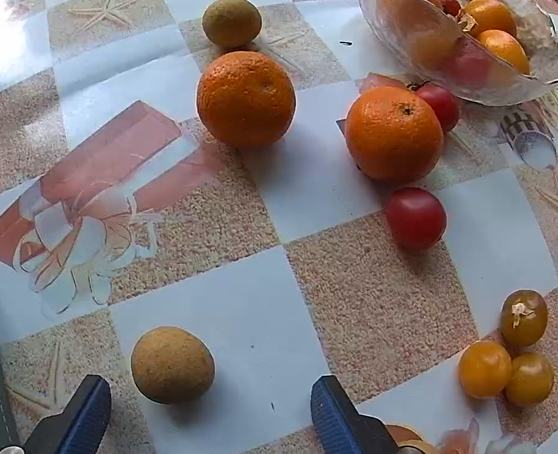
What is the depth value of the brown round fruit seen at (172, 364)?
9.8 cm or so.
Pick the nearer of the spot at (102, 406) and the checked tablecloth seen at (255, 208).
The closer one is the spot at (102, 406).
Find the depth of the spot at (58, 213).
Close to 12.8 cm.
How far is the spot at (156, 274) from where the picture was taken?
12.6 cm, roughly.
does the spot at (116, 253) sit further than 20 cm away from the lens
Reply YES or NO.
NO
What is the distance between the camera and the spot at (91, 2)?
It's roughly 17.3 cm from the lens.
